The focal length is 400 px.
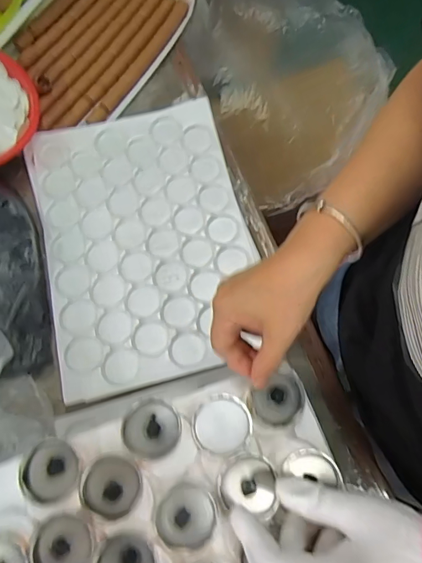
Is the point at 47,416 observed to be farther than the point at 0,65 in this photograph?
No

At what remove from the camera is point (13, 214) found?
59.3 centimetres

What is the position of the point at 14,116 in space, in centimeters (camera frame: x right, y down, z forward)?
(-32.3, -27.1, 66.1)

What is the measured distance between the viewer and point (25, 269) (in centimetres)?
57.0

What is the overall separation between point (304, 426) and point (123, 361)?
11.50 inches

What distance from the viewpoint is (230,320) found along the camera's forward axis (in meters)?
0.318

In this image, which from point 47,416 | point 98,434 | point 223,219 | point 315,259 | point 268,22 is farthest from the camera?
point 268,22

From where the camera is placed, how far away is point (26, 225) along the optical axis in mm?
602

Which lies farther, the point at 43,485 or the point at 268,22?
the point at 268,22

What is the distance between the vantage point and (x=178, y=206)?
65.0cm

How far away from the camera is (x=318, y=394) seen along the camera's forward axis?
57.3cm

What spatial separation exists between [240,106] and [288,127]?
0.115 m

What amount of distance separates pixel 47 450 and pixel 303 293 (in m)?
0.241

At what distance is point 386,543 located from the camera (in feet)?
0.769

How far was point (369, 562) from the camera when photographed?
229 mm

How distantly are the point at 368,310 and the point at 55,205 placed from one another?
501mm

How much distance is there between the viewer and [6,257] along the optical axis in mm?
565

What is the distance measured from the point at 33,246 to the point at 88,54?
1.360ft

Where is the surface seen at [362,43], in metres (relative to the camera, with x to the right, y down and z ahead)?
(0.369, -0.579, 0.979)

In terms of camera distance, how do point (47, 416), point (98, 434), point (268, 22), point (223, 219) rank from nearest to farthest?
1. point (98, 434)
2. point (47, 416)
3. point (223, 219)
4. point (268, 22)

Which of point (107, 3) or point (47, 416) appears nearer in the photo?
point (47, 416)

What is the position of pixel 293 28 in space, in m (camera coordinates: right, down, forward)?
(0.184, -0.566, 0.901)

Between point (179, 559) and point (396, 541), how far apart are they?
16.0 cm
